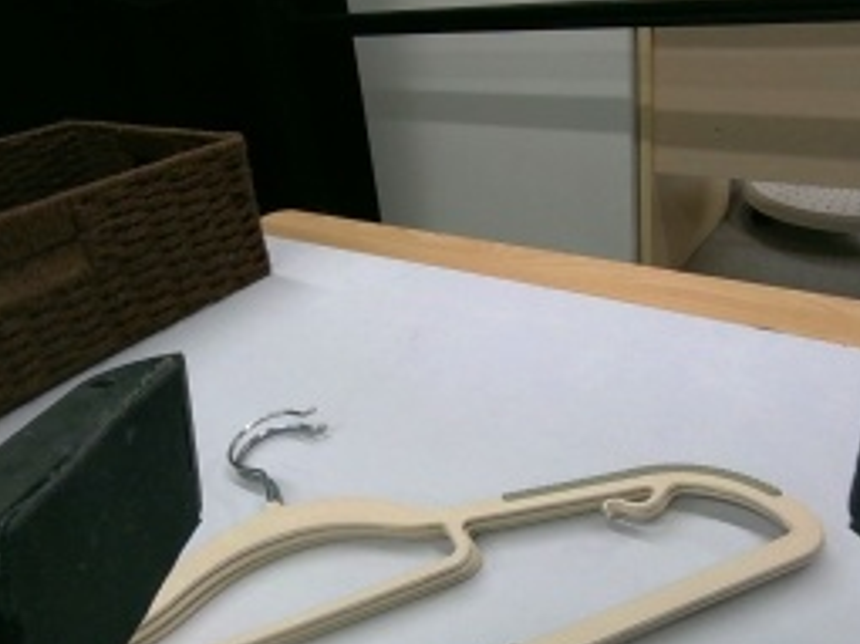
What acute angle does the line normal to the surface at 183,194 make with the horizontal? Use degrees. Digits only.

1

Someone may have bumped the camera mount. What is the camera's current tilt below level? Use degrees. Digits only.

27

